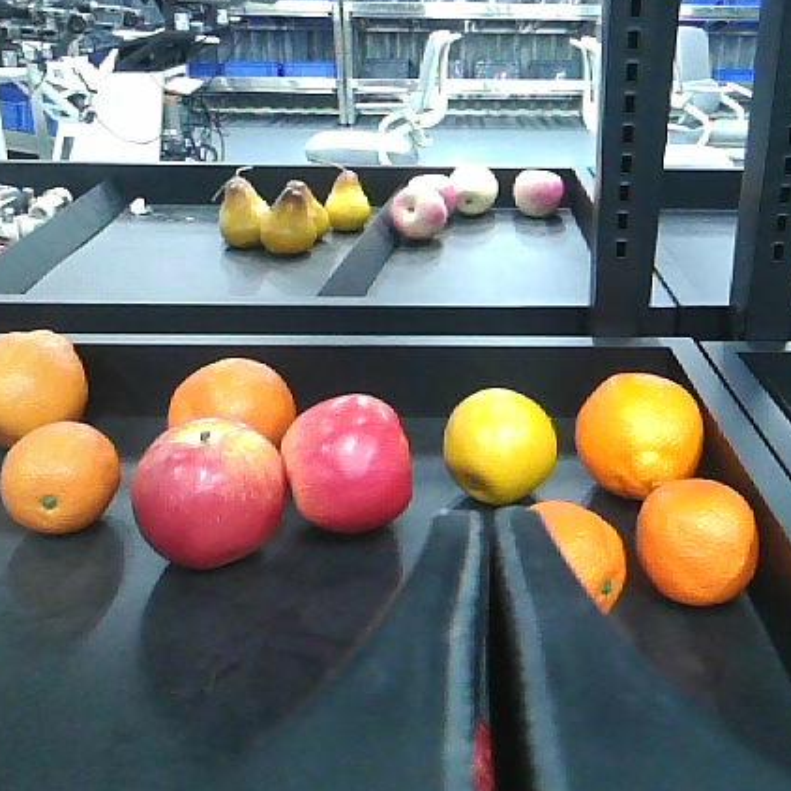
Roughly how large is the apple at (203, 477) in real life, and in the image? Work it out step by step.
True size ~ 9.4 cm
Edge pixels: (185, 422), (232, 561)
Size in the image = sqrt((232 - 185)**2 + (561 - 422)**2) = 147 px
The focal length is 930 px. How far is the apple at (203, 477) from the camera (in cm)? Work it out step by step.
Distance = focal length * true size / size in the image = 930 * 9.4 / 147 = 59.5 cm
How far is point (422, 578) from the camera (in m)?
0.098
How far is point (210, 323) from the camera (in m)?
0.898
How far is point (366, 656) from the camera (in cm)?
8.3
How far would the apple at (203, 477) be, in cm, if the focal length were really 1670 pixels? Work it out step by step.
Distance = focal length * true size / size in the image = 1670 * 9.4 / 147 = 106.8 cm
